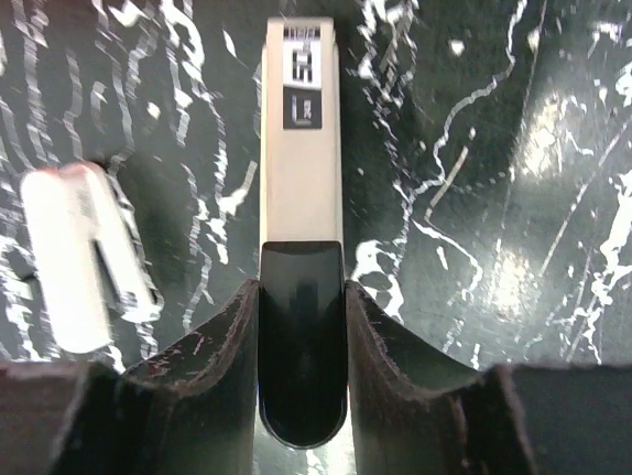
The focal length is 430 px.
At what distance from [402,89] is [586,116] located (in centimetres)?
7.0

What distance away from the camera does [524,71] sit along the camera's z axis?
16.2cm

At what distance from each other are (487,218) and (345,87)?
0.084m

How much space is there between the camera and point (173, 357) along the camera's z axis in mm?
82

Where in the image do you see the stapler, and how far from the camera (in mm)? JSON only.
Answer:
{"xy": [300, 135], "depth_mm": 143}

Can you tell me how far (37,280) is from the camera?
32.5cm

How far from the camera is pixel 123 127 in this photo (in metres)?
0.242

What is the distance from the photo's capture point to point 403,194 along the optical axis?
19.6 centimetres

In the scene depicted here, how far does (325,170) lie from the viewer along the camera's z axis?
14.0 cm

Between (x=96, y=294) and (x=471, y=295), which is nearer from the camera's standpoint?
(x=471, y=295)

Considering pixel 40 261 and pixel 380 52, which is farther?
pixel 40 261

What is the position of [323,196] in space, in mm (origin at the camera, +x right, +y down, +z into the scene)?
(2, -13, 138)

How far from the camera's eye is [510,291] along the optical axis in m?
0.193

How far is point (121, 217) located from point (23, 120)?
91mm

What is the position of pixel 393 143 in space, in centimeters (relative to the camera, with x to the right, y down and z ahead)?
(3.4, -4.1, 19.0)

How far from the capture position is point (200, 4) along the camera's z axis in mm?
200

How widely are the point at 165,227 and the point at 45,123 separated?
0.336ft
